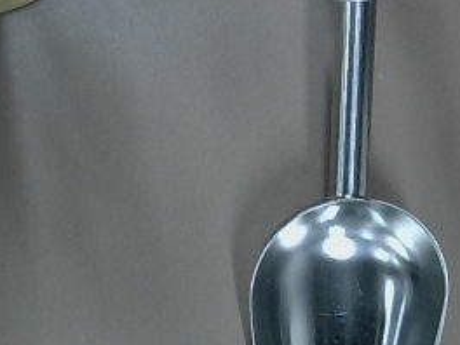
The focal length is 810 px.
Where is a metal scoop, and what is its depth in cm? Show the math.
Pixel: (349, 286)
Edges: (276, 234), (431, 234)
Span in the image = 431 - 276 = 155 px
Actual span ≈ 7.3 cm
Distance from the camera = focal length · actual span / span in the image = 810 · 7.3 / 155 = 38.1 cm
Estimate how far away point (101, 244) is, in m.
0.412
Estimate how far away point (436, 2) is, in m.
0.431
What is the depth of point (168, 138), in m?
0.416
